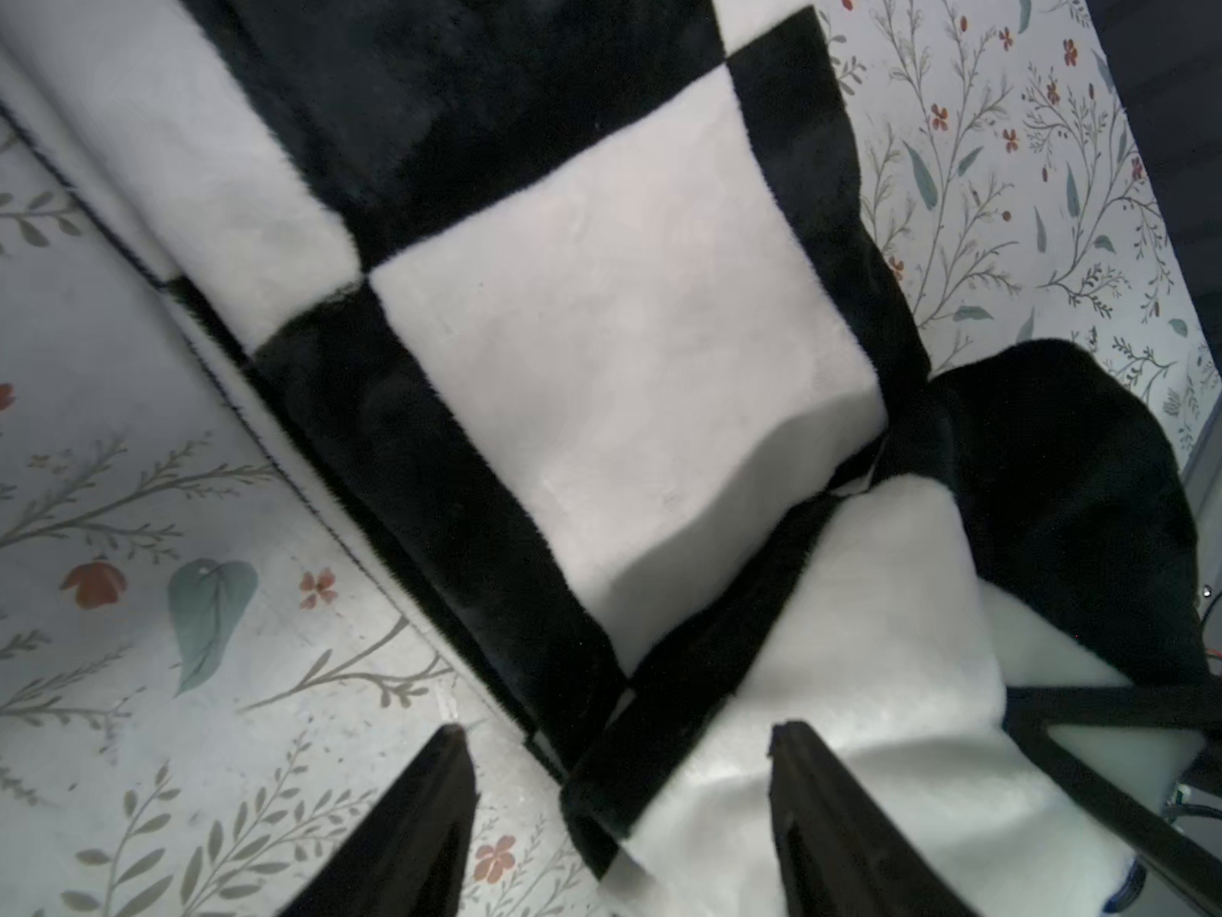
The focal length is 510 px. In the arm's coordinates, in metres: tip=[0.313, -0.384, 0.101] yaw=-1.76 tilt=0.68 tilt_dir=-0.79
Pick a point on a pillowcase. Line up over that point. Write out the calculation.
Pillowcase: at (614, 358)
Spot straight below the gripper: (518, 644)
Offset right in the picture: about 0.032 m
Offset up in the picture: about 0.088 m
Picture right, in the arm's axes = (cos(yaw), sin(yaw)) = (cos(-1.76), sin(-1.76)) = (-0.188, -0.982)
Picture up, in the arm's axes = (-sin(yaw), cos(yaw)) = (0.982, -0.188)
Move = offset right * picture right + offset up * picture up = 0.032 * (-0.188, -0.982) + 0.088 * (0.982, -0.188) = (0.080, -0.048) m
Goal = tip + move = (0.313, -0.384) + (0.080, -0.048) = (0.393, -0.432) m
Length of the move = sqrt(0.080^2 + (-0.048)^2) = 0.093 m
Lined up before moving (within 0.02 m)? 0.093 >= 0.02, so no
